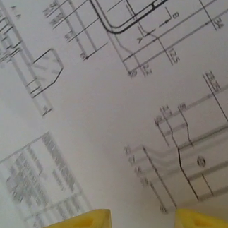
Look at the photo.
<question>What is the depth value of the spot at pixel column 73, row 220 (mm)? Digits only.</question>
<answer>81</answer>
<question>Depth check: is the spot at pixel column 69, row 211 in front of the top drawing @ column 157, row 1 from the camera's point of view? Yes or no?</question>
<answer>No</answer>
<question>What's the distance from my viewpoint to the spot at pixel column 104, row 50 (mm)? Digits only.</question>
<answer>101</answer>
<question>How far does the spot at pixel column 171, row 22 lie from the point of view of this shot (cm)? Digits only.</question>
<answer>8.8</answer>
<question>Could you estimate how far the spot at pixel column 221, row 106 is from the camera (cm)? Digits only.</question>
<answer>8.5</answer>
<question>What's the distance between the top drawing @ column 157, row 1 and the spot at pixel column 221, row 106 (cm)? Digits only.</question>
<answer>4.0</answer>
